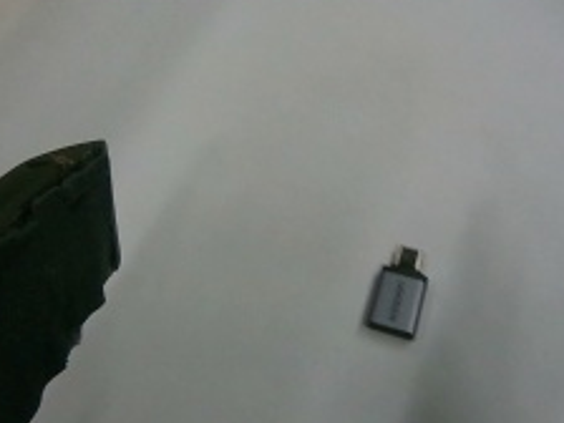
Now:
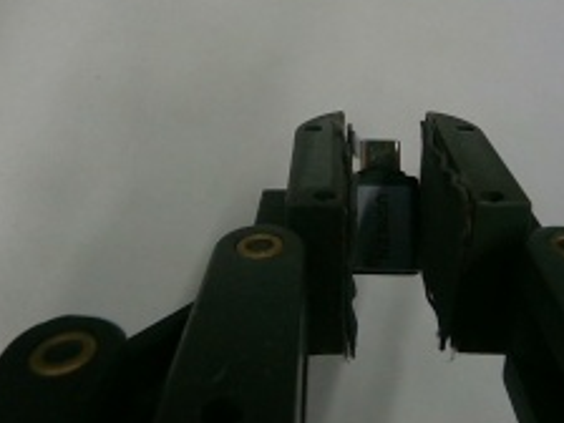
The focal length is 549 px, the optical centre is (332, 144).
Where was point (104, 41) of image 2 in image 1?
[219, 122]
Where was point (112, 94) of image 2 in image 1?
[221, 161]
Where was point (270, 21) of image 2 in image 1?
[347, 111]
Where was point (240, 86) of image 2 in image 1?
[320, 160]
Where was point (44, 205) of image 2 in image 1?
[163, 241]
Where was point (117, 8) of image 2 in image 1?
[230, 99]
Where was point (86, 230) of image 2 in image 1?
[193, 262]
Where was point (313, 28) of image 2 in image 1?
[381, 118]
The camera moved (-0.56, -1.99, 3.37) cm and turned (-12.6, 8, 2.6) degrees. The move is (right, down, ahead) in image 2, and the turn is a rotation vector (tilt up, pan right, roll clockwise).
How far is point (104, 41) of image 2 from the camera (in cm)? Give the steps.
In image 1: (219, 122)
Lens distortion: small
With the camera's turn undone = (219, 122) rotated by (12.6, -8, -2.6) degrees = (127, 2)
Disparity in y = 2 - 41 = -39 px
Pixels from centre = 2 - 144 = -142 px
Depth = (focal length × move down - pixels from centre × move ahead) / disparity = (549 × (-1.99) - (-142) × 3.37) / (-39) = (-1092.51 - (-478.54)) / (-39) = -613.97 / (-39) = 15.7 cm
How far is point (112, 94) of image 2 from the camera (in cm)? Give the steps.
In image 1: (221, 161)
Lens distortion: small
With the camera's turn undone = (221, 161) rotated by (12.6, -8, -2.6) degrees = (134, 44)
Disparity in y = 44 - 94 = -50 px
Pixels from centre = 44 - 144 = -100 px
Depth = (focal length × move down - pixels from centre × move ahead) / disparity = (549 × (-1.99) - (-100) × 3.37) / (-50) = (-1092.51 - (-337)) / (-50) = -755.51 / (-50) = 15.1 cm
